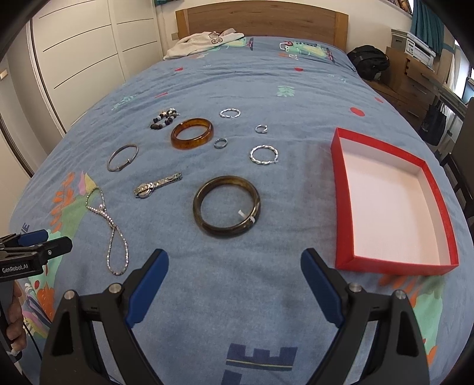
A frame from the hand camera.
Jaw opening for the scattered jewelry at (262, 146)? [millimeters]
approx. 40mm
